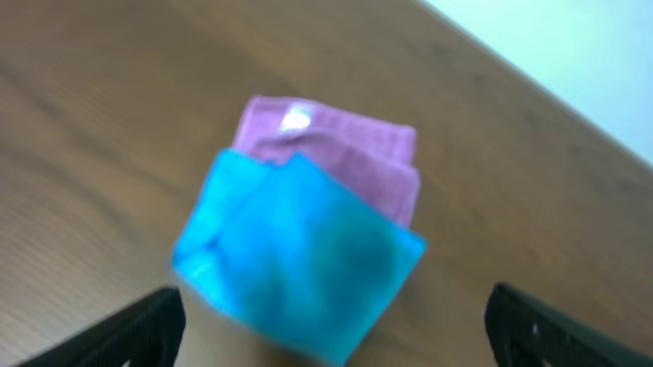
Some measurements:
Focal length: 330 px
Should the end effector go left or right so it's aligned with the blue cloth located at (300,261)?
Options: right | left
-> left
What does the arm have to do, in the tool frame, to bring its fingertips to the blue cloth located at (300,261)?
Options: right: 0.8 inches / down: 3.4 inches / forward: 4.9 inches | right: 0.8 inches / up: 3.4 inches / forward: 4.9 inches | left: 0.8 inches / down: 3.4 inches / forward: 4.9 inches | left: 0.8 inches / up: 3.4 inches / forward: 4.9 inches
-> left: 0.8 inches / down: 3.4 inches / forward: 4.9 inches
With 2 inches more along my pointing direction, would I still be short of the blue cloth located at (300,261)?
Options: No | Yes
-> Yes
